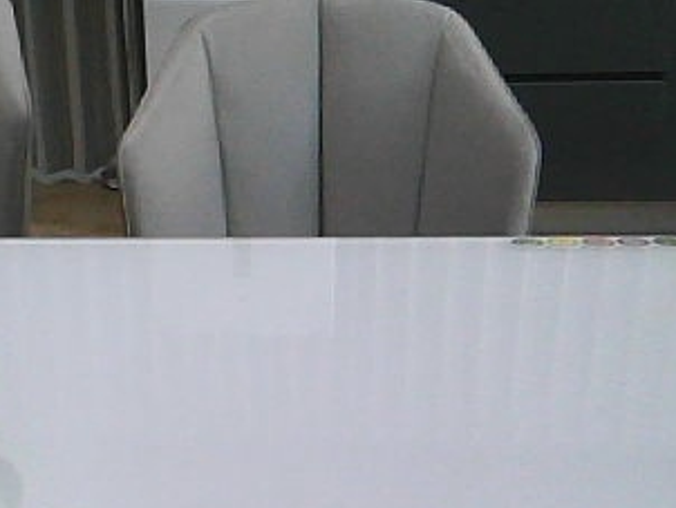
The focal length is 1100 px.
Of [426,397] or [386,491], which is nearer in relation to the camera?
[386,491]

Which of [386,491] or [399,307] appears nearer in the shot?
[386,491]

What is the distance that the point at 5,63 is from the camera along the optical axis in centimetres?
151.8

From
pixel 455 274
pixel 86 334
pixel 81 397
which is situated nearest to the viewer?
pixel 81 397

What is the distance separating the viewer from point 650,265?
0.886 m

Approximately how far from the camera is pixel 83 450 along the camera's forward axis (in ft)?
1.851

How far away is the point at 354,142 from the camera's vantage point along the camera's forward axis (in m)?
1.370

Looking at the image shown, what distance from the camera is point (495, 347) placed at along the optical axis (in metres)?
0.713

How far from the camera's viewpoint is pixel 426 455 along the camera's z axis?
0.572 metres

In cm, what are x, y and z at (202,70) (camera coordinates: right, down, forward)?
(-16.2, -21.9, 132.6)

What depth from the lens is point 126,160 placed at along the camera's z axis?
125.2 cm

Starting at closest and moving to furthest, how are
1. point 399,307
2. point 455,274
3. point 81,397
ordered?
point 81,397, point 399,307, point 455,274

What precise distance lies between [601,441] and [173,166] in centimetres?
79.2

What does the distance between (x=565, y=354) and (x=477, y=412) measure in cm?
10.8

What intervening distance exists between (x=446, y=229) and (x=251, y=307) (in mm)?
581

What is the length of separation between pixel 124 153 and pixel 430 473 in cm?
79.2

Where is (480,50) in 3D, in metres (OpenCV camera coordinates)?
(0.164, -0.237, 1.341)

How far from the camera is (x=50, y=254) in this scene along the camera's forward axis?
0.883 m

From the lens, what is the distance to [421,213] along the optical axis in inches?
52.86

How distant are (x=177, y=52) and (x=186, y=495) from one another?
876 millimetres

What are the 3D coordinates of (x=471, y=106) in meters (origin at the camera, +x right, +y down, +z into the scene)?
(0.151, -0.169, 1.310)

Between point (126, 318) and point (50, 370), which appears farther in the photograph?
point (126, 318)

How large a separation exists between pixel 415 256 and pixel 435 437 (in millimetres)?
319
